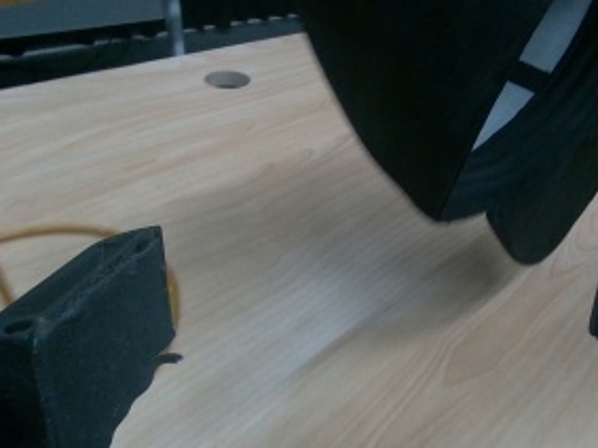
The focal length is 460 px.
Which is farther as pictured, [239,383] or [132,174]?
[132,174]

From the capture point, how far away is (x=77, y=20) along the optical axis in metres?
1.579

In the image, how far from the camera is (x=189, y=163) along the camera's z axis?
15.13 inches

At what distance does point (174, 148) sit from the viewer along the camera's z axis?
1.313 ft

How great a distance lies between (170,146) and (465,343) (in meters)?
0.286

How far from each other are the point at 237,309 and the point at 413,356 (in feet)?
0.339

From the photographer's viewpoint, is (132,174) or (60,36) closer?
(132,174)

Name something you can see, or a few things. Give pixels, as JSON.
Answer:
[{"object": "black cap", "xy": [482, 96]}]

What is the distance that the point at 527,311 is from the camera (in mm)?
277

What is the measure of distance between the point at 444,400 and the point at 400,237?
127 mm

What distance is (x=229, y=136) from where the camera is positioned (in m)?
0.422

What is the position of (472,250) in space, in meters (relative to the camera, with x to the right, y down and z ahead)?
(0.125, 0.019, 0.319)

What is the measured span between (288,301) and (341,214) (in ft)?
0.307

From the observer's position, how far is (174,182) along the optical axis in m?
0.362

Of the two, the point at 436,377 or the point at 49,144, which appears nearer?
the point at 436,377

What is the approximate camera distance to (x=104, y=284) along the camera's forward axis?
0.072 m

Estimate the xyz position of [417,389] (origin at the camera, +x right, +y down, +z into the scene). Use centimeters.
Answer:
(6.2, 8.6, 23.2)

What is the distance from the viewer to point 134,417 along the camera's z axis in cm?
21.7
